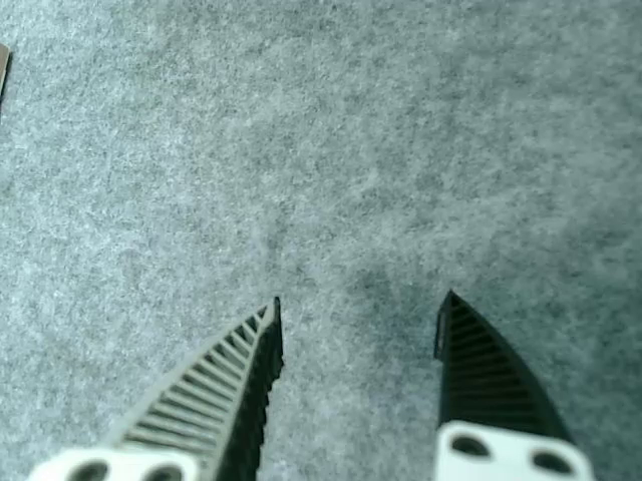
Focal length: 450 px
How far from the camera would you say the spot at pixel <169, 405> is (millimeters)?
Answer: 85 mm
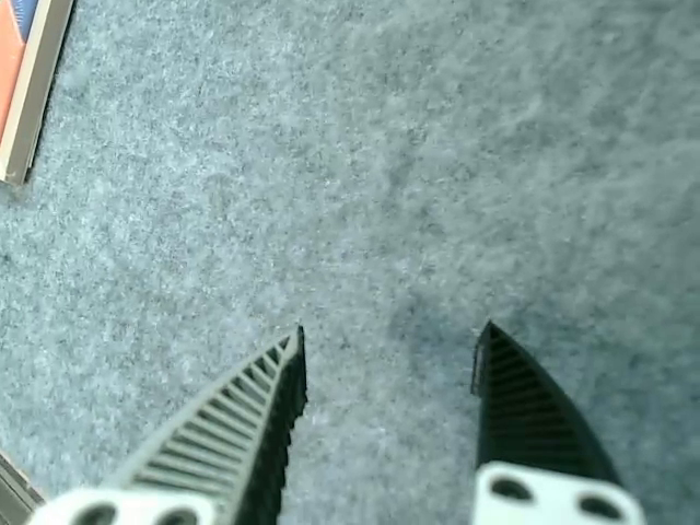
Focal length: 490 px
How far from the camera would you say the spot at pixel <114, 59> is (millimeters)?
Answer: 209 mm
